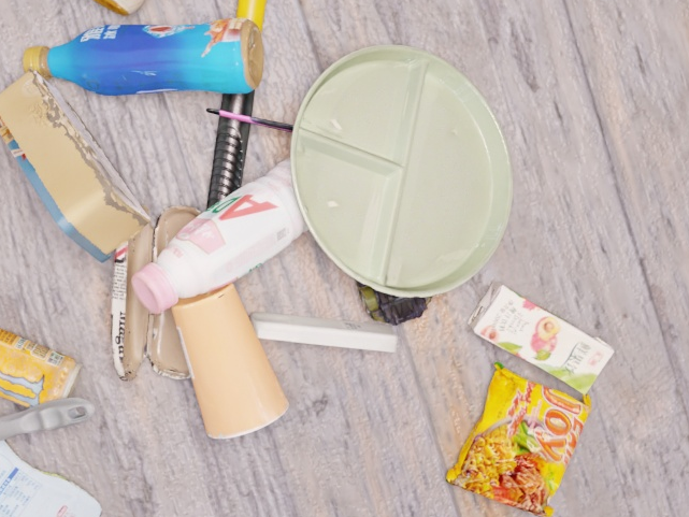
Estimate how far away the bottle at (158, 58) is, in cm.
88.2
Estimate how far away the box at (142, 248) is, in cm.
89.8
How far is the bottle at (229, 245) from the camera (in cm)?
86.5
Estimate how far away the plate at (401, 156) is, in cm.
88.9
